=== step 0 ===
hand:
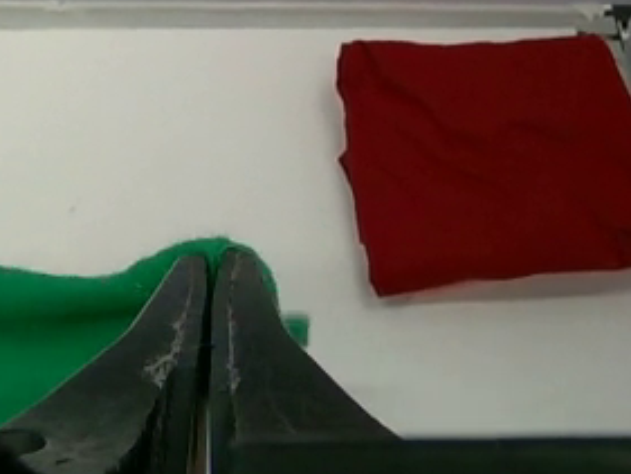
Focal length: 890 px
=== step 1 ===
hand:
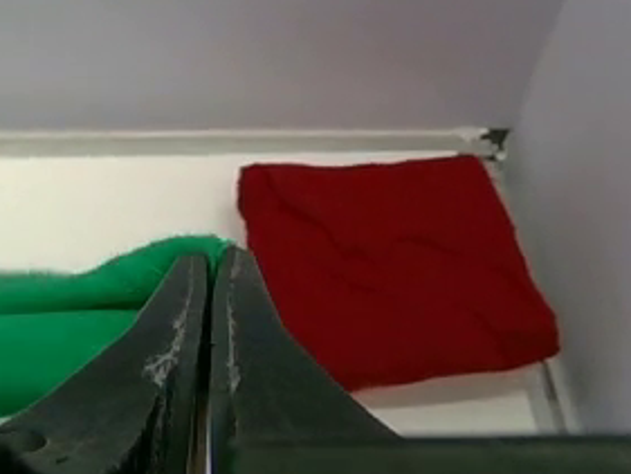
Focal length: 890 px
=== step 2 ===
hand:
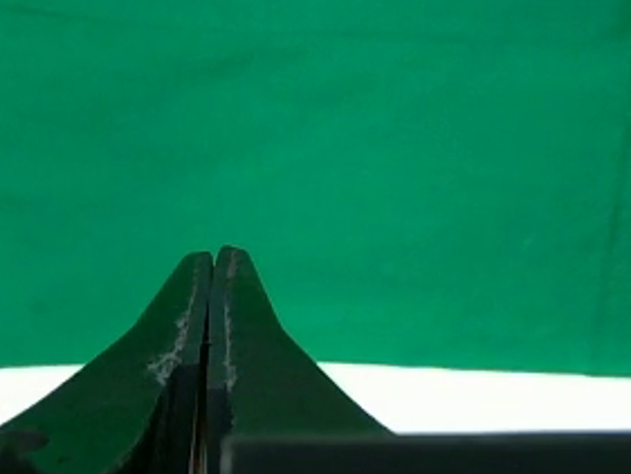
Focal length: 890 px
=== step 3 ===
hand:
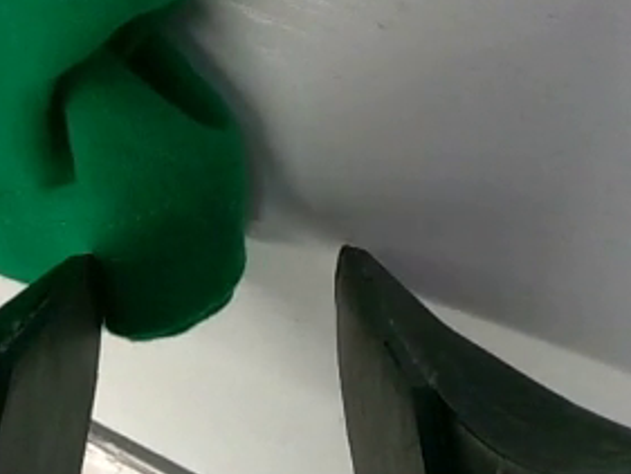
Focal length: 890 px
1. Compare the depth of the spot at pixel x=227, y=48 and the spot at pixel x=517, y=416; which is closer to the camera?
the spot at pixel x=517, y=416
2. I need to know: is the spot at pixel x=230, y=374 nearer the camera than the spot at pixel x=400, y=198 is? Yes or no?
no
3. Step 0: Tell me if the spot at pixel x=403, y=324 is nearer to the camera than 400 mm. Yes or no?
no
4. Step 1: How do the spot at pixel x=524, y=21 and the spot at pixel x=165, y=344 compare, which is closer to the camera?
the spot at pixel x=165, y=344
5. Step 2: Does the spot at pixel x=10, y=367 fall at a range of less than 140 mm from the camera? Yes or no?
no
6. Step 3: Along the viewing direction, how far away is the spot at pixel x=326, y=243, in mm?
approx. 152 mm
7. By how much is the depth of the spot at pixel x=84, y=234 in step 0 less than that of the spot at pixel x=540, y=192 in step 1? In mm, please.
168 mm
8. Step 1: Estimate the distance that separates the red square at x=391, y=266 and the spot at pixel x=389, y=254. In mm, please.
approx. 10 mm
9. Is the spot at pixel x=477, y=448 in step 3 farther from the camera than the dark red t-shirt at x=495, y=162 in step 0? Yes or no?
no
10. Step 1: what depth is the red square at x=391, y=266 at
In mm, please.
approx. 735 mm
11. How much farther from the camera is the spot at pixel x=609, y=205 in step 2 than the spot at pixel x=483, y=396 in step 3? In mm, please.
168 mm
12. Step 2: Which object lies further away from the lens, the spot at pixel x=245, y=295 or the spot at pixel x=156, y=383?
the spot at pixel x=245, y=295
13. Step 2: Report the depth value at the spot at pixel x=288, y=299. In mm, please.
approx. 266 mm
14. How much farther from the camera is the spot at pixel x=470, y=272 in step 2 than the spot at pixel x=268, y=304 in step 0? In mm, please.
147 mm
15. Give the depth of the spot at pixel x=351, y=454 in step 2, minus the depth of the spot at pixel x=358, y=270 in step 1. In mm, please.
-703 mm
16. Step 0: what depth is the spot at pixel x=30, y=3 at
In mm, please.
approx. 810 mm
